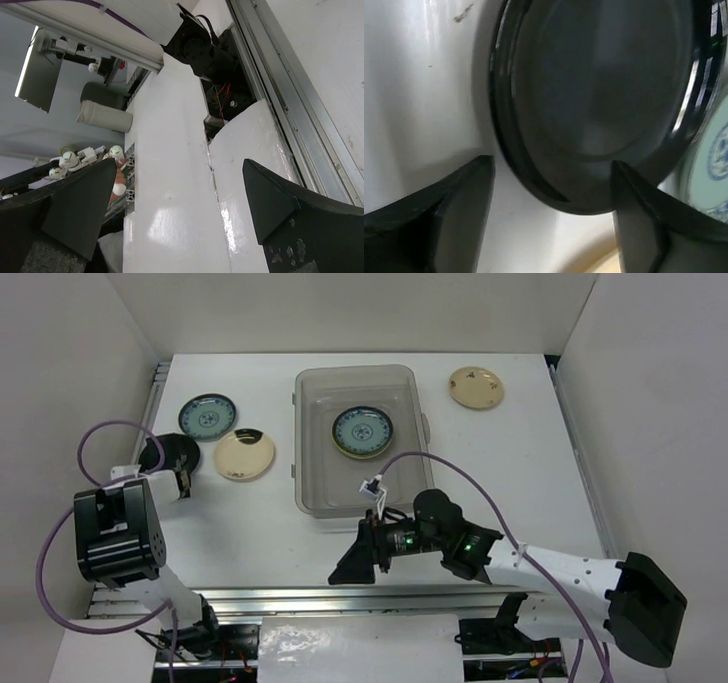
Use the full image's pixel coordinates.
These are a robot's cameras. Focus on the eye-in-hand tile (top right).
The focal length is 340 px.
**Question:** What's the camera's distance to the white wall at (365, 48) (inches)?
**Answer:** 4.6 in

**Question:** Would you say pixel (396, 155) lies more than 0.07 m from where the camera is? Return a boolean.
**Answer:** True

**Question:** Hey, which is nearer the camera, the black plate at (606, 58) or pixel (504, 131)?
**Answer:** Pixel (504, 131)

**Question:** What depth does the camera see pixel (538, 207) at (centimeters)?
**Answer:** 17.9 cm

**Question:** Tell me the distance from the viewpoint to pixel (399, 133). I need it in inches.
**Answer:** 5.1 in

